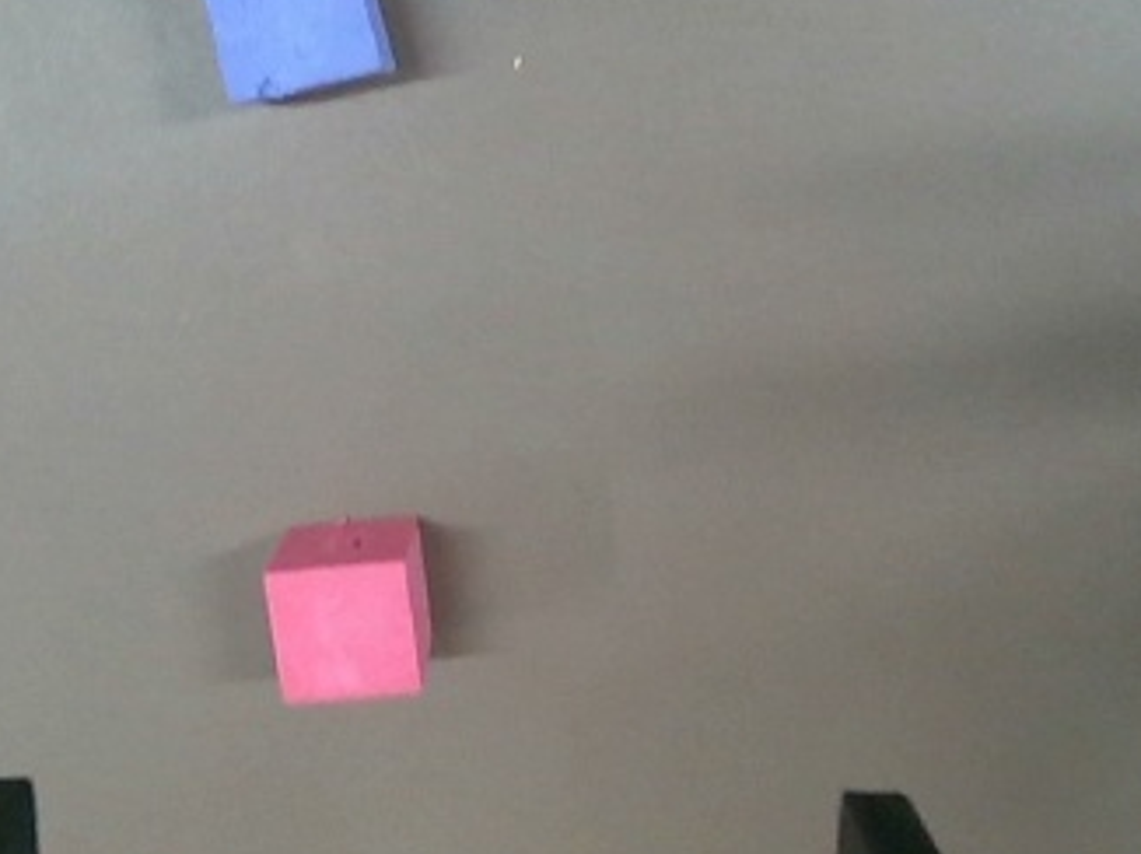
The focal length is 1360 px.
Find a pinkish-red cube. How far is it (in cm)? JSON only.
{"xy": [341, 614], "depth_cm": 56.7}
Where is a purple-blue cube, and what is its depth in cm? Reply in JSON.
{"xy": [288, 12], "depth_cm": 52.0}
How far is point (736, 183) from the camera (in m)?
0.588
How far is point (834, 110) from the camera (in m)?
0.581
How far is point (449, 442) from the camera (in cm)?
61.0
